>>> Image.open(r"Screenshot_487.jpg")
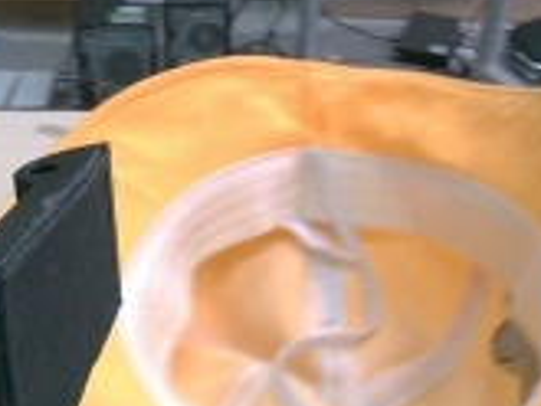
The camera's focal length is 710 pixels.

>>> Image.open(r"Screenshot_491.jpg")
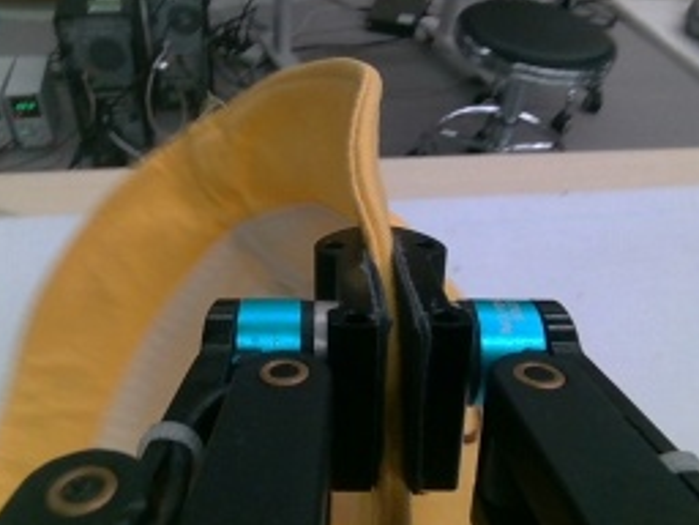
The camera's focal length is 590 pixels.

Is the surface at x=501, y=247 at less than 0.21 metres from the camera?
no
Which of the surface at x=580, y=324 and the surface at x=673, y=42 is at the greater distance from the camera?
the surface at x=673, y=42
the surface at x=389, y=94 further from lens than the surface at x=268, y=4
no
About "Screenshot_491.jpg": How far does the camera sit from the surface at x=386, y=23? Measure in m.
2.15 metres
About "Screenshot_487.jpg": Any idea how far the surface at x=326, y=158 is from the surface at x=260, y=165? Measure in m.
0.03 metres
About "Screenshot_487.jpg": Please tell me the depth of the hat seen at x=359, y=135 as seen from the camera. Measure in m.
0.31 metres
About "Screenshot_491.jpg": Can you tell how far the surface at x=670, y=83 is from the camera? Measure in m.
2.07 metres
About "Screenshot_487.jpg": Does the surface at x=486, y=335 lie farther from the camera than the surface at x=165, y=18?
no
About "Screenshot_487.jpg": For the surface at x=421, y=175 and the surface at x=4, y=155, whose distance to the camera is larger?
the surface at x=4, y=155
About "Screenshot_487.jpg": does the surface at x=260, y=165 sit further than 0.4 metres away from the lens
no
